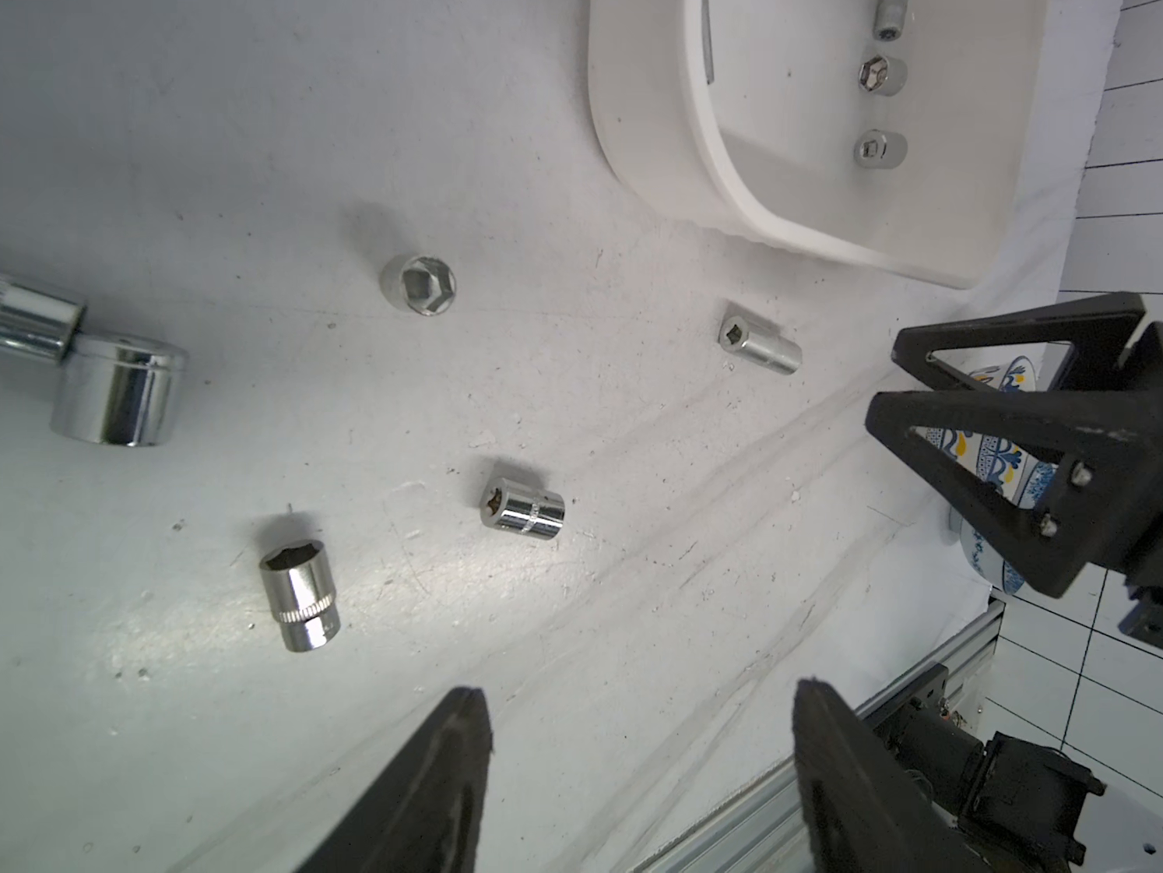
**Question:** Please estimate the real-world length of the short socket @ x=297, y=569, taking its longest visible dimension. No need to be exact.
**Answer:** 3 centimeters end to end.

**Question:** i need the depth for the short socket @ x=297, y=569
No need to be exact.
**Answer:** It's 14 centimeters away.

